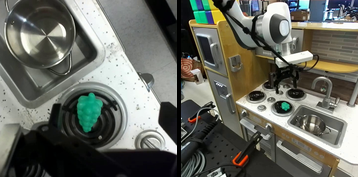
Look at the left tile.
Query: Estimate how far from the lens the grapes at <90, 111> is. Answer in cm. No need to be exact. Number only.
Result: 27
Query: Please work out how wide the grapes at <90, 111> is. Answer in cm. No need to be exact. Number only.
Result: 4
